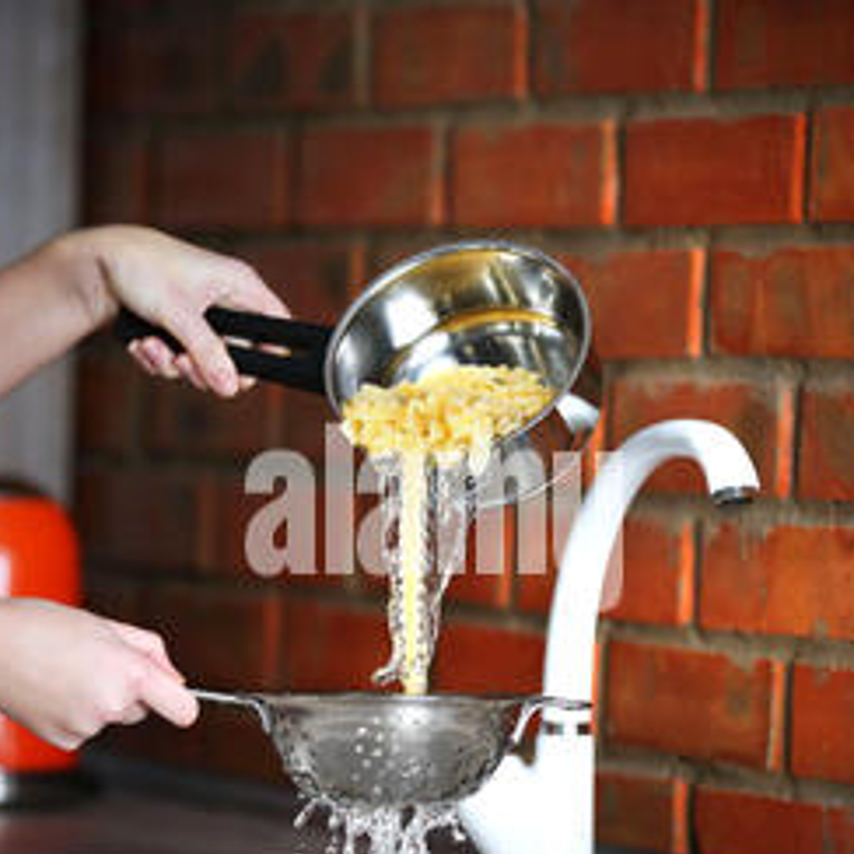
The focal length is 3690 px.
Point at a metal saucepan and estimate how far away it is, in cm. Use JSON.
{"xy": [442, 337], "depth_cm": 270.2}
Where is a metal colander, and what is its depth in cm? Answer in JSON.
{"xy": [393, 740], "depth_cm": 256.2}
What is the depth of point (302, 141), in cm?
337.9
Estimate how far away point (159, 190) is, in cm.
356.4
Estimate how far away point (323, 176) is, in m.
3.350
